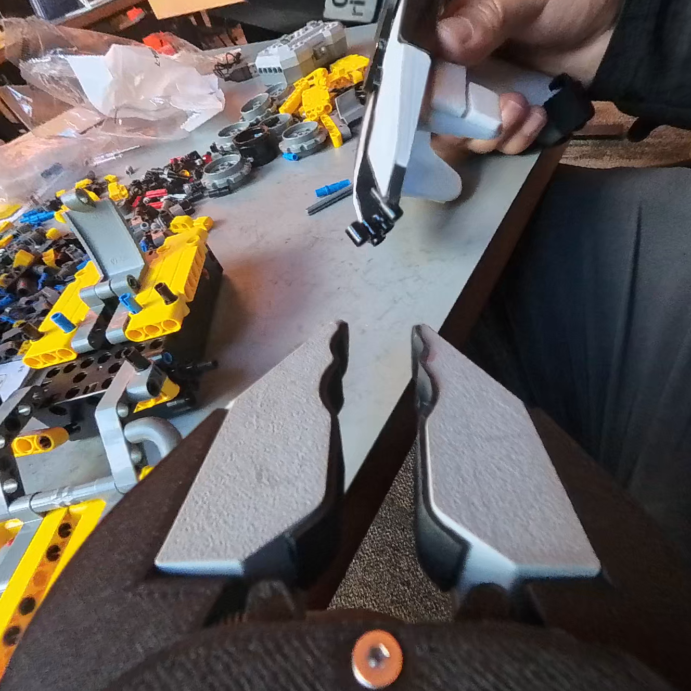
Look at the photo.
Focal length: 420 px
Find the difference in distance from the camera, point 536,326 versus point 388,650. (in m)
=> 0.224
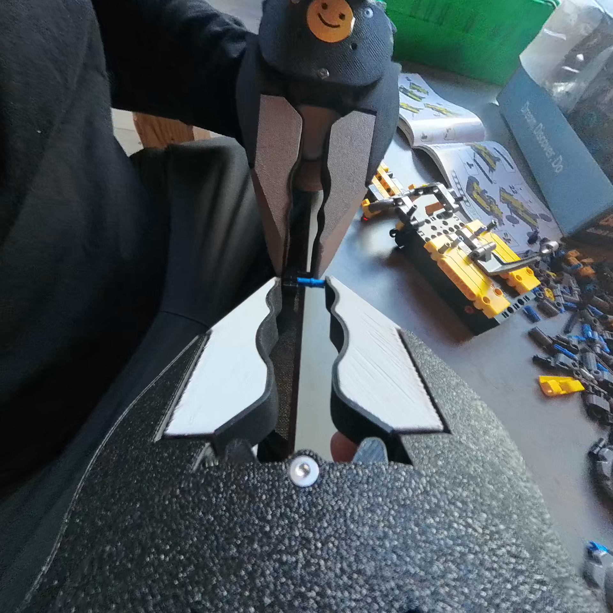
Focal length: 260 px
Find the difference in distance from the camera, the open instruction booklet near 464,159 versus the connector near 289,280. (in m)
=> 0.164
